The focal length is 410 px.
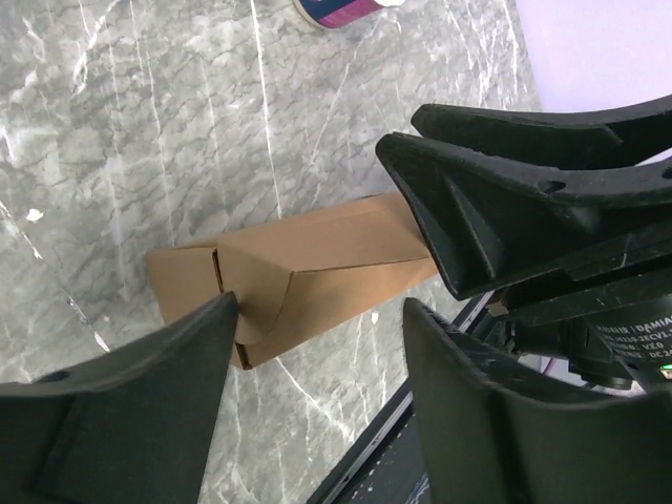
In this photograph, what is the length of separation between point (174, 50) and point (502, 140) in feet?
0.628

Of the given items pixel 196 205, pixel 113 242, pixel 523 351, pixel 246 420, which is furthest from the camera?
pixel 523 351

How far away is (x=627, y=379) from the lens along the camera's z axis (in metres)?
0.377

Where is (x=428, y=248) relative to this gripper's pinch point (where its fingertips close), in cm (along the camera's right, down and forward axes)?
(4.8, -2.1, 3.6)

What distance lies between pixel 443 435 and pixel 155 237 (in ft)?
0.647

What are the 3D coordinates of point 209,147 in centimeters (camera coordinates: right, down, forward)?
(-7.7, -6.6, 25.4)

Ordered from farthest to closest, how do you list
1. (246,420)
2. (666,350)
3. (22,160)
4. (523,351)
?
(523,351)
(246,420)
(22,160)
(666,350)

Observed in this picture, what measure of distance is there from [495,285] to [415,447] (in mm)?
270

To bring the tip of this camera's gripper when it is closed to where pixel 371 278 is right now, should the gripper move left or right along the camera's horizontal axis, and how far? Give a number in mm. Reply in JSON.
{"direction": "right", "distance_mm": 21}

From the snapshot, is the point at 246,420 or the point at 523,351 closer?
the point at 246,420

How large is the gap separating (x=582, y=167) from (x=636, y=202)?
65mm

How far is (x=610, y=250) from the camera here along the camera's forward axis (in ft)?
0.417

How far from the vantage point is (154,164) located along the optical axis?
0.763 ft

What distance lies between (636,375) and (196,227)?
23.3 cm

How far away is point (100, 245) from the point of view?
21.4cm

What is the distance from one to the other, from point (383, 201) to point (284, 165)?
0.101 metres

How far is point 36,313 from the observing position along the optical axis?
0.196m

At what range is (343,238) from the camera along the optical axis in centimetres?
17.2

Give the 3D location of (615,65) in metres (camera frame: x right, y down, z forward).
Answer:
(0.359, -0.241, 0.518)

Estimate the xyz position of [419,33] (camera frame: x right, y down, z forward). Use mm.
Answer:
(82, -213, 392)

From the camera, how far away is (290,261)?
14.5cm

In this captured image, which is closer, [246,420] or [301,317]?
[301,317]

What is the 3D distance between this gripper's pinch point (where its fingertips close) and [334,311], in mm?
21

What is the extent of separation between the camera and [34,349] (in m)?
0.195

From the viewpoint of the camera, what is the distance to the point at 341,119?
0.325 metres

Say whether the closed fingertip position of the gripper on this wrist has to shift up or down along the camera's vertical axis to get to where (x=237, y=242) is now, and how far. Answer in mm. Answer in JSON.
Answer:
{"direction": "up", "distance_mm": 23}

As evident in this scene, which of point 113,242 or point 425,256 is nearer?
point 425,256
